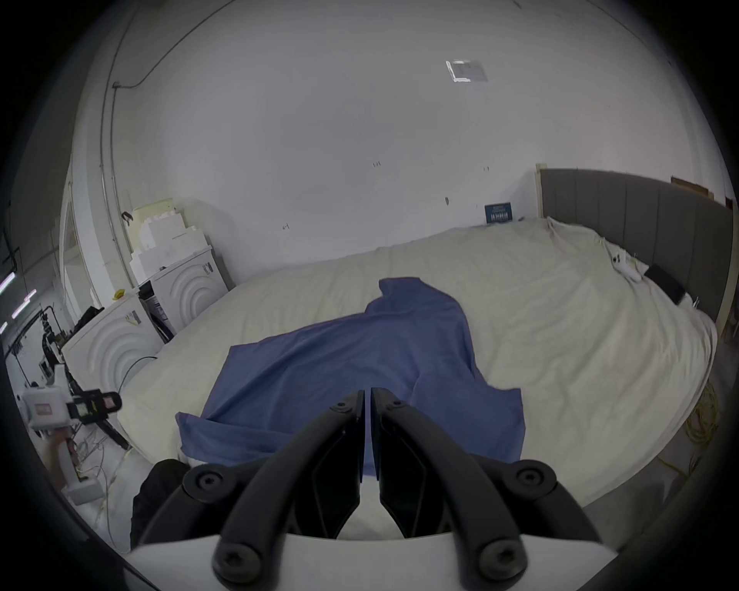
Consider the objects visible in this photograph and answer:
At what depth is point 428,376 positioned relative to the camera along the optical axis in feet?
1.12

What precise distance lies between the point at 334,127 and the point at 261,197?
0.63 meters

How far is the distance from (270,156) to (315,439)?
4.904ft

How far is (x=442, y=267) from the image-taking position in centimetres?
72.3

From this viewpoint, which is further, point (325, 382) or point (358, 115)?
point (358, 115)

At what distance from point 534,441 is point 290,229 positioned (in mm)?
1458

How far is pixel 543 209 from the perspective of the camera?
3.074ft

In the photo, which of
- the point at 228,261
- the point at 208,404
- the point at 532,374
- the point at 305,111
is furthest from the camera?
the point at 228,261

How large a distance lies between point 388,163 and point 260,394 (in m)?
1.20

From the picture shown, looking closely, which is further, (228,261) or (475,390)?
(228,261)

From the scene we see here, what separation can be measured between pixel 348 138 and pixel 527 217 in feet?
3.65

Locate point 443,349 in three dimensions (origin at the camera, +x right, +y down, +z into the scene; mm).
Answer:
(138, 99, 387)

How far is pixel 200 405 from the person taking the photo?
15.48 inches

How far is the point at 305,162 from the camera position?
1.10 meters

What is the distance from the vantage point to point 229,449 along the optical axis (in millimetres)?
274

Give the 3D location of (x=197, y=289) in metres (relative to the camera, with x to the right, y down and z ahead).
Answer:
(-1.105, -0.042, 1.122)

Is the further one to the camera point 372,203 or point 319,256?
point 319,256

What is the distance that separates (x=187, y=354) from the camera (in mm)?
630

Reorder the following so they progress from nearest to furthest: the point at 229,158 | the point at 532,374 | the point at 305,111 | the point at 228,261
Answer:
1. the point at 532,374
2. the point at 305,111
3. the point at 229,158
4. the point at 228,261

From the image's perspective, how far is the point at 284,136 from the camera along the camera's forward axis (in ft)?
3.36

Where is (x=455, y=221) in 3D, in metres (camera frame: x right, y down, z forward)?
(0.497, -0.436, 1.163)

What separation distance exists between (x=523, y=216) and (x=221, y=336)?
5.486 ft

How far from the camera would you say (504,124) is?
84.4 centimetres
